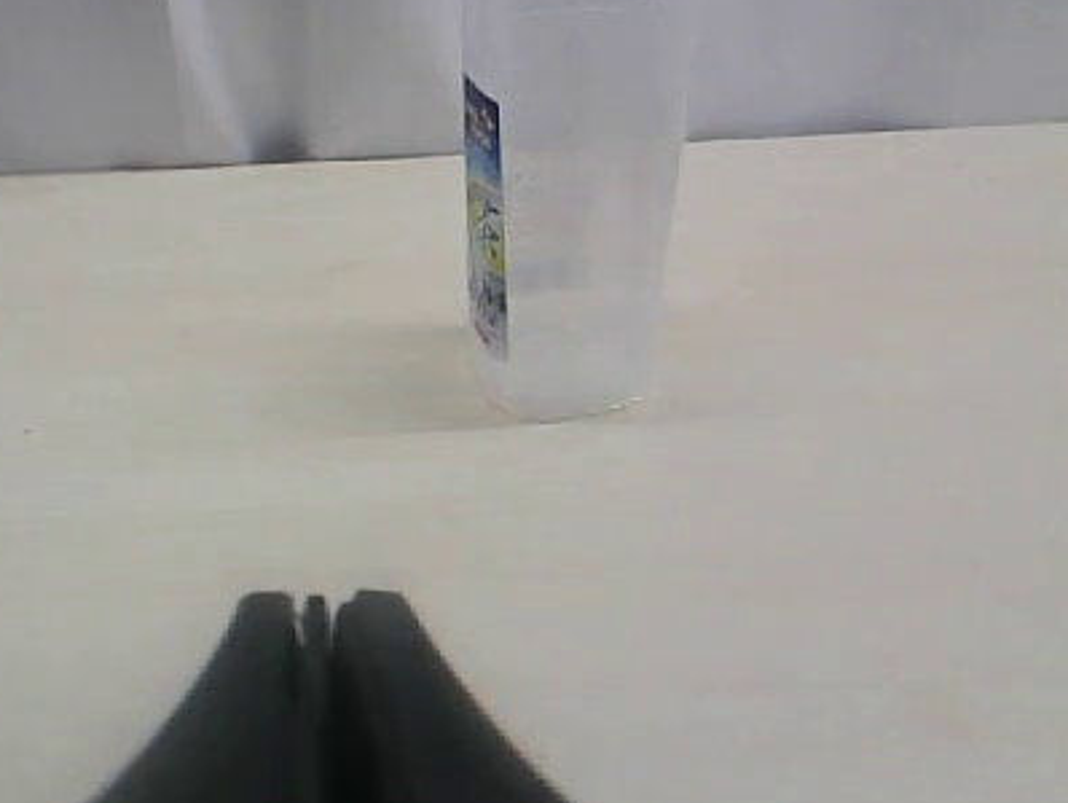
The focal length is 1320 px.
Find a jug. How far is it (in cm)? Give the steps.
Location: (575, 138)
Opposite edges: (460, 130), (677, 167)
Span in the image = sqrt((677 - 460)^2 + (167 - 130)^2) = 220 px
True span ≈ 7.2 cm
Distance from the camera = focal length * true span / span in the image = 1320 * 7.2 / 220 = 43.2 cm
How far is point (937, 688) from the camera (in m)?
0.360
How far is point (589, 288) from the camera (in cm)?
44.8
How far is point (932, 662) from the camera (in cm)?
36.9
